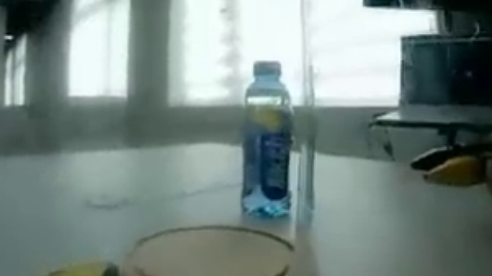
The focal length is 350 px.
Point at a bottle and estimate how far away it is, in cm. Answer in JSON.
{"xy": [268, 106], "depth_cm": 45.2}
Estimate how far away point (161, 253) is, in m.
0.31
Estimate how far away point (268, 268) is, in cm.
27.8
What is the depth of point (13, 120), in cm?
101.8
